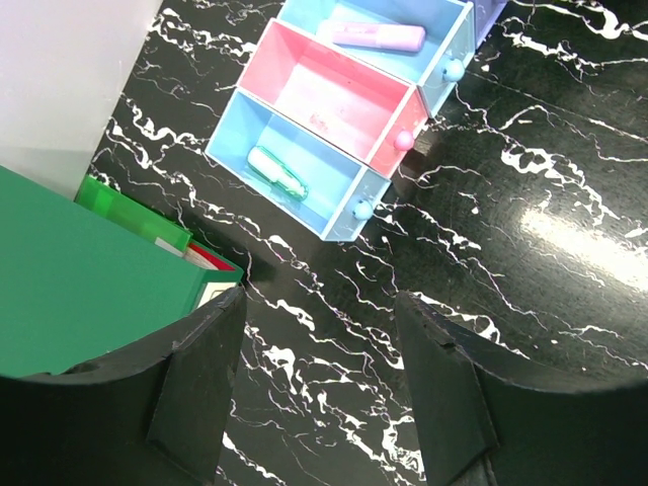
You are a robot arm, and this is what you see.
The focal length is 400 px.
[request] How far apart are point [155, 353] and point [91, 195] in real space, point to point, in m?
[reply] 0.582 m
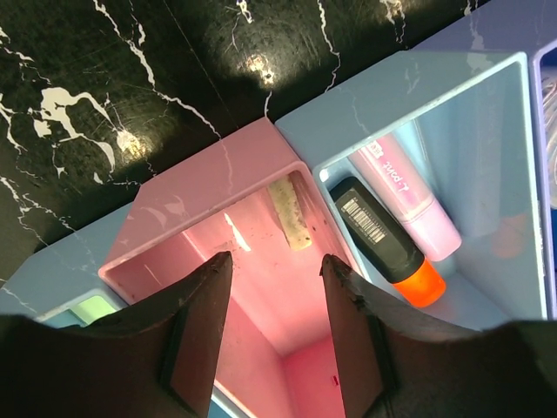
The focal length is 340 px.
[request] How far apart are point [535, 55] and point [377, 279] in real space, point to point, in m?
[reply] 0.153 m
